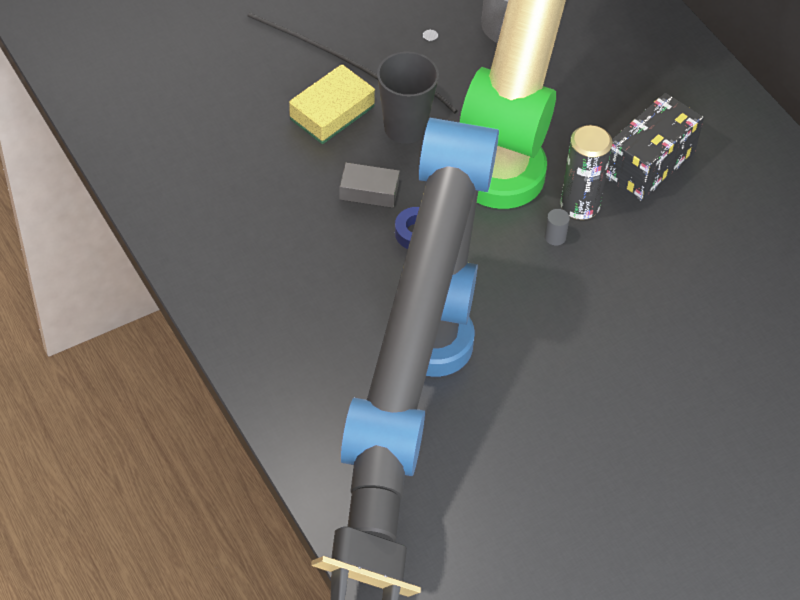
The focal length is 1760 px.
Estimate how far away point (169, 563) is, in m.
3.024
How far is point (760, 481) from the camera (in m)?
2.106
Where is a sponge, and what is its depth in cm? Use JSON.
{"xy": [332, 104], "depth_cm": 239.8}
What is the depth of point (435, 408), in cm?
215.3
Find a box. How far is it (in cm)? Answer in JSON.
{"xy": [653, 146], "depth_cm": 232.3}
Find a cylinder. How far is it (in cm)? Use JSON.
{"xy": [557, 227], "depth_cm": 228.1}
